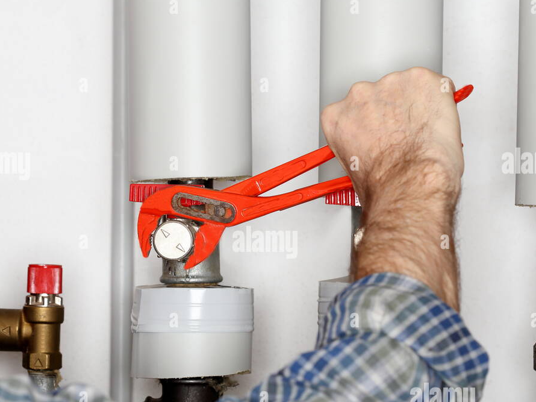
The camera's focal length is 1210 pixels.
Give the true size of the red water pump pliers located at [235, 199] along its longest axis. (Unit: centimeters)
28.7
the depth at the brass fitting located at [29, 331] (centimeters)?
101.4
